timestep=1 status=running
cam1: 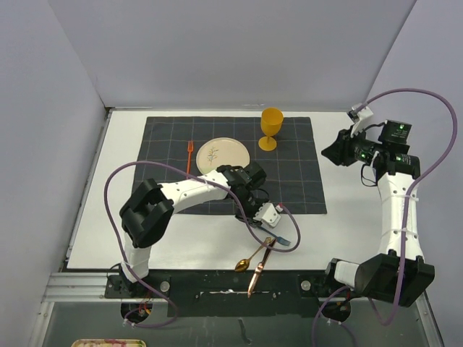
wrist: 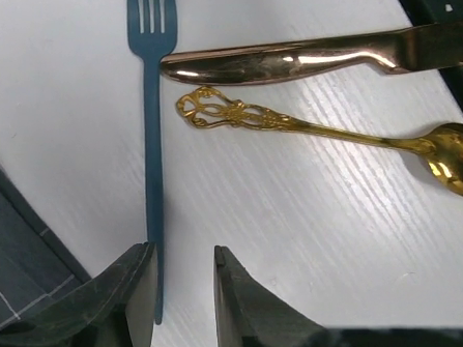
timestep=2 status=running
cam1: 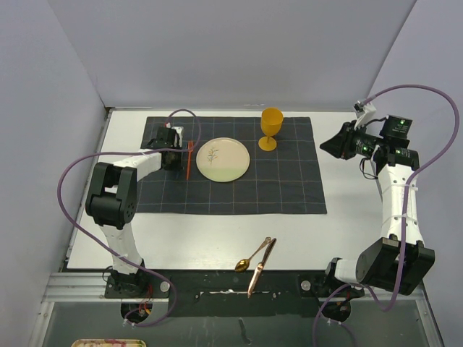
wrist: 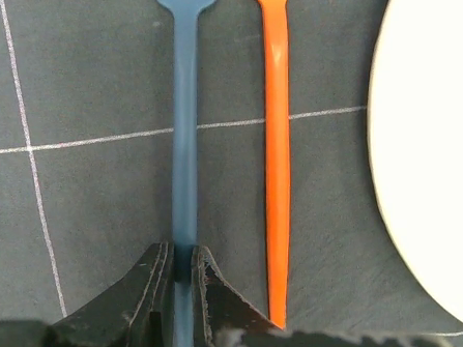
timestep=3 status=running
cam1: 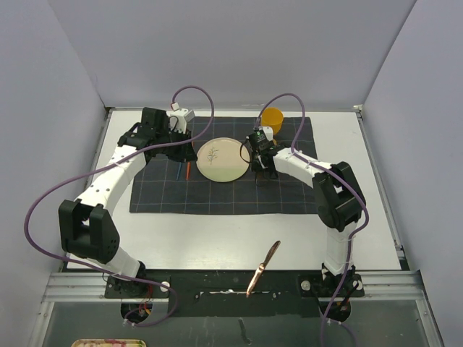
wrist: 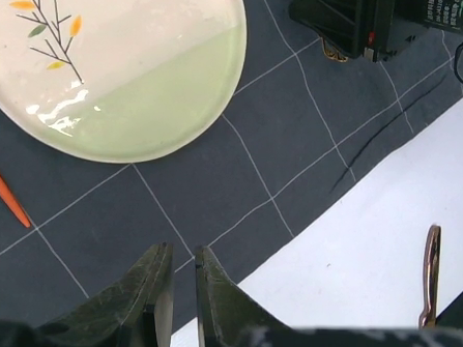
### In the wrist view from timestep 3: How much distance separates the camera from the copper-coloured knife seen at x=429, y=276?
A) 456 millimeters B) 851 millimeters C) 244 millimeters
A)

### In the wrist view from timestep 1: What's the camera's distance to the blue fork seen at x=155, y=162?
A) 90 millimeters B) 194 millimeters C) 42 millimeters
B)

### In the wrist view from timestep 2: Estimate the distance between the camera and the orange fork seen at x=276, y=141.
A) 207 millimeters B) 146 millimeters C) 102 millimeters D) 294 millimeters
B)

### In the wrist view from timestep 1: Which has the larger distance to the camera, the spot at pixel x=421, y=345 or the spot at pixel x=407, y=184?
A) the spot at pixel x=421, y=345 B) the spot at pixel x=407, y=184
B)

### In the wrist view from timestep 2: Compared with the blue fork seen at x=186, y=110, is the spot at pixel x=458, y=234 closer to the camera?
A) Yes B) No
B)

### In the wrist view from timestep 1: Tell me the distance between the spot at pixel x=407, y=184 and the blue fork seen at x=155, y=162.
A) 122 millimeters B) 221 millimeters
A)

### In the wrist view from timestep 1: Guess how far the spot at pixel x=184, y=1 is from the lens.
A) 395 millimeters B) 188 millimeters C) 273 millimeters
B)

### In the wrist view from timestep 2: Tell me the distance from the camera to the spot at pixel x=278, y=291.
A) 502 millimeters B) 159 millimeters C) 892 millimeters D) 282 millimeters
B)

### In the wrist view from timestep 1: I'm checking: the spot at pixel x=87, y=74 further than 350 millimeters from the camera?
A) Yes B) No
B)

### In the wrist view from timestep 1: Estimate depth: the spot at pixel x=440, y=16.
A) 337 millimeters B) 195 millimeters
B)

